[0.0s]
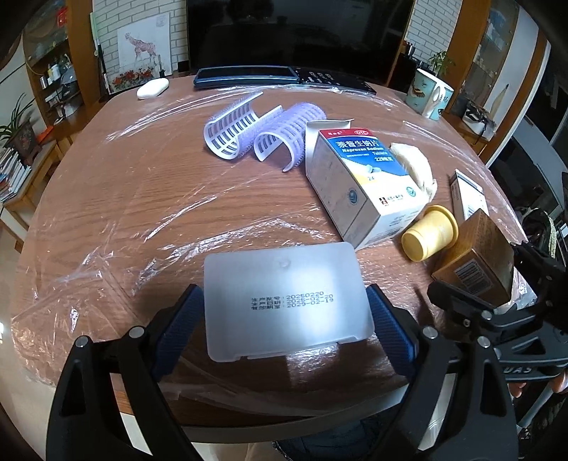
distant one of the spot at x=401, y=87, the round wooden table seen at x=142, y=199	The spot at x=401, y=87.
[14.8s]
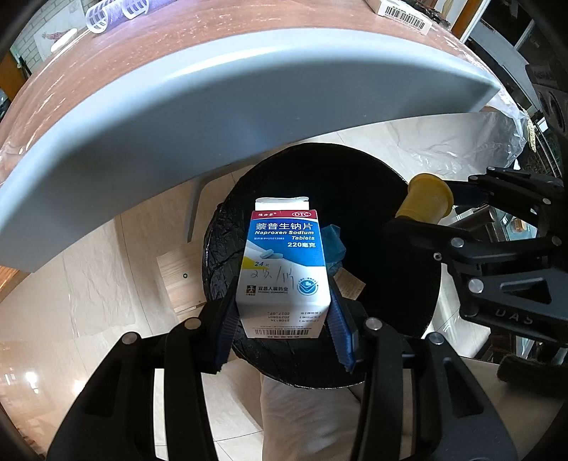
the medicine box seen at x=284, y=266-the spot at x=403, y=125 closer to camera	The medicine box seen at x=284, y=266.
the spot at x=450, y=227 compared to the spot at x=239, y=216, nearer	The spot at x=450, y=227.
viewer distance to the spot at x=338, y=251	12 in.
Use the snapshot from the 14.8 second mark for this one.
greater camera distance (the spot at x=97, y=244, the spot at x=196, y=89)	The spot at x=97, y=244.
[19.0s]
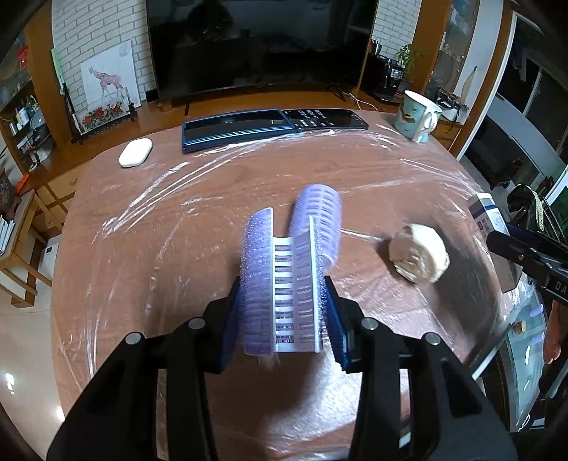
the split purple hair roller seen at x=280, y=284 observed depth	4 in.
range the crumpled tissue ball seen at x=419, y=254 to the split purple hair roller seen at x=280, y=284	5 in.
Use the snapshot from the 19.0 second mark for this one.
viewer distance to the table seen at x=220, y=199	9 in.
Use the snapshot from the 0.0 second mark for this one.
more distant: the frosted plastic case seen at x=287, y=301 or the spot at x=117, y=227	The spot at x=117, y=227.
